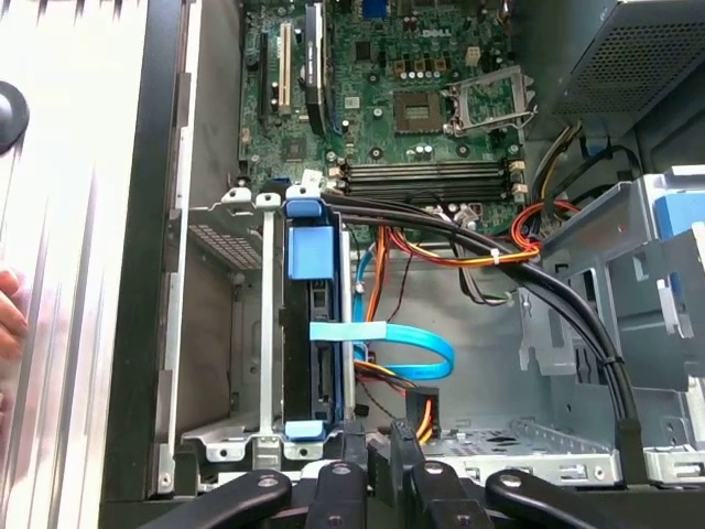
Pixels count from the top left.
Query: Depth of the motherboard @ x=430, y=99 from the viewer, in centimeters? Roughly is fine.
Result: 39cm.
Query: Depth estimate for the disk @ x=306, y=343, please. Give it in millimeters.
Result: 209mm.
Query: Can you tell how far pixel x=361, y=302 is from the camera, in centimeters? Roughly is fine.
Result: 30cm.
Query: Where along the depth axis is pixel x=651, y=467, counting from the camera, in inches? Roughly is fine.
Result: 7in.
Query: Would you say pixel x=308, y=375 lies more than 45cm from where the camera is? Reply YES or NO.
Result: NO.
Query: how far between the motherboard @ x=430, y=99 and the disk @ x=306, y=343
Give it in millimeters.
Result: 273mm.
